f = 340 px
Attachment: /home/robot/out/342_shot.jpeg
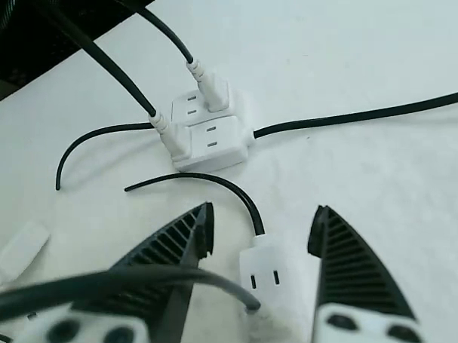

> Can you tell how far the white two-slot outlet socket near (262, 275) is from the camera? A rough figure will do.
7 in
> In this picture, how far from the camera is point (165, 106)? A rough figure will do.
11 in
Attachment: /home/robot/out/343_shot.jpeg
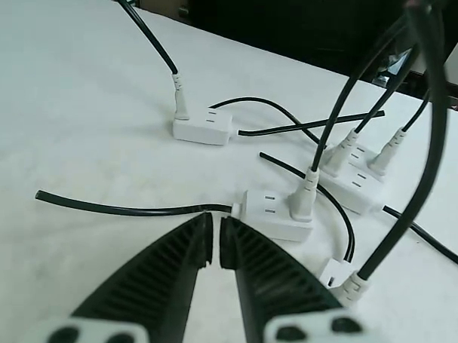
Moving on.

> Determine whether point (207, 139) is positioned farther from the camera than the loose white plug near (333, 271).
Yep
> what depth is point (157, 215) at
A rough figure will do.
9 in
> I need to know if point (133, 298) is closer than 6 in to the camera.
Yep
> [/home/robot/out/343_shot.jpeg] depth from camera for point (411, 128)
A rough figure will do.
14 in
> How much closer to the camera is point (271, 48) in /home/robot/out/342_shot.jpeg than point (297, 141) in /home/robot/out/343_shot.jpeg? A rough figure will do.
2 in
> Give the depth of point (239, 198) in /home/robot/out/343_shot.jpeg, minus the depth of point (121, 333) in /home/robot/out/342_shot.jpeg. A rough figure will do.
7 in
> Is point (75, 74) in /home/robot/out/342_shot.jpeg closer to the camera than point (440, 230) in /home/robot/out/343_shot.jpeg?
Nope
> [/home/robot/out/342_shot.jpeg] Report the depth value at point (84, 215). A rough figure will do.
11 in
